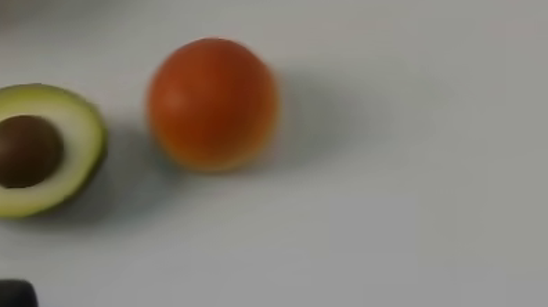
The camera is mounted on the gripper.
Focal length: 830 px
the halved avocado located at (11, 151) depth along approach from fingertips ... 24 cm.
fingertips to the orange-red round fruit located at (212, 104) along approach axis ... 26 cm.
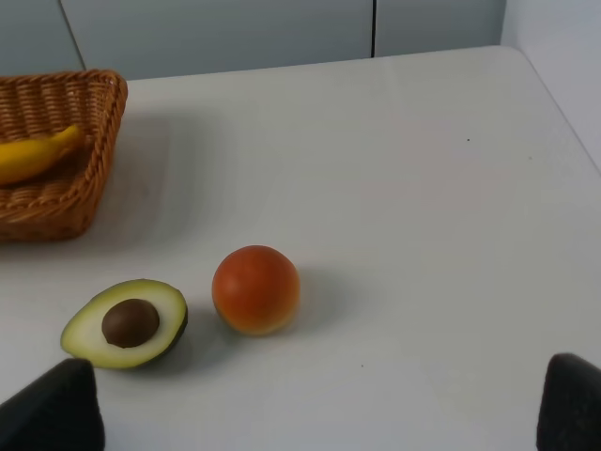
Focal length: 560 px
the basket located at (56, 208) depth along approach from fingertips ... 31 cm.
